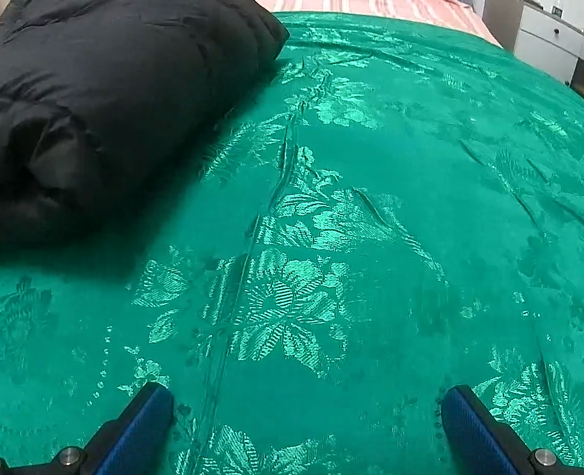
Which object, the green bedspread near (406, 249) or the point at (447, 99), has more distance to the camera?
The point at (447, 99) is the more distant one.
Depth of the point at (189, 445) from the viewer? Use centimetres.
About 9.3 centimetres.
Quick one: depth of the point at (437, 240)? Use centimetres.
15.8 centimetres or so.
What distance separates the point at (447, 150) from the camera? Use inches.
Somewhere near 8.7 inches.
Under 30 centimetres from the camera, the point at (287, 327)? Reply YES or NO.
YES.
